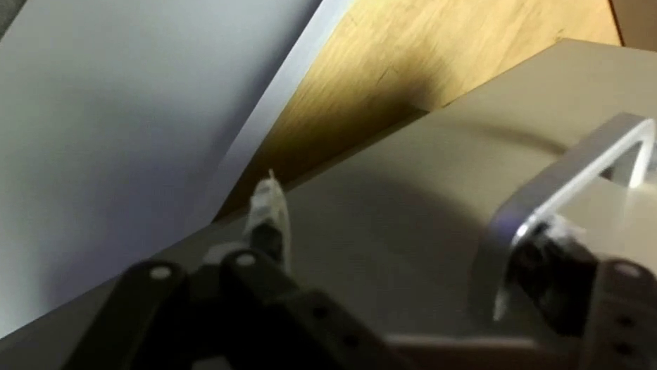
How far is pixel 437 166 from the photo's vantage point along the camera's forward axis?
22.0 centimetres

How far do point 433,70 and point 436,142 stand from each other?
0.230 m

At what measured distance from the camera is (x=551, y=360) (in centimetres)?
9.5

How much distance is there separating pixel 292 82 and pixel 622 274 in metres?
0.272

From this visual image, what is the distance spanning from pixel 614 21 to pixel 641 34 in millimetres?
34

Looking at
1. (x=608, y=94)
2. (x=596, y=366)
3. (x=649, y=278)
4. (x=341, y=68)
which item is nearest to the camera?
(x=596, y=366)

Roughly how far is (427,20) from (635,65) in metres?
0.175

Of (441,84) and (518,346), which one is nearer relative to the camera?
(518,346)

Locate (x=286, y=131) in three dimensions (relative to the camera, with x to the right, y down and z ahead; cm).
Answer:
(-3.0, -3.8, 36.7)

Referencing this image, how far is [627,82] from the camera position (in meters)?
0.268

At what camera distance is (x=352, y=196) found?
0.208 metres

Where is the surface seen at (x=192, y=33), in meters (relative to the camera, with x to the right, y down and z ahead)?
(-0.132, -0.146, 0.488)

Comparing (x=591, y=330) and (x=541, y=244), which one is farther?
(x=541, y=244)

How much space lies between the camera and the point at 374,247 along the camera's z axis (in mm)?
181

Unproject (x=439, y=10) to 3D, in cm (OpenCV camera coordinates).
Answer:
(8.9, -14.2, 42.6)

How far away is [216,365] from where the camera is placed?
5.62 inches

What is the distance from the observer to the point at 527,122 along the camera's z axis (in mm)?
244

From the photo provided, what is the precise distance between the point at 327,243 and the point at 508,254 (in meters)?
0.063

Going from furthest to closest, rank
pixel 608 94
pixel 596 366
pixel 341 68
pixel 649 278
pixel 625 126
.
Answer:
pixel 341 68
pixel 608 94
pixel 625 126
pixel 649 278
pixel 596 366

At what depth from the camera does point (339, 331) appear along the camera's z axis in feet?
0.293

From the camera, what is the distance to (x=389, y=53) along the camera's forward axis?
406 mm

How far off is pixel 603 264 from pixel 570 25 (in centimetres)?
52.7

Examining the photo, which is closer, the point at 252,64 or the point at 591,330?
the point at 591,330
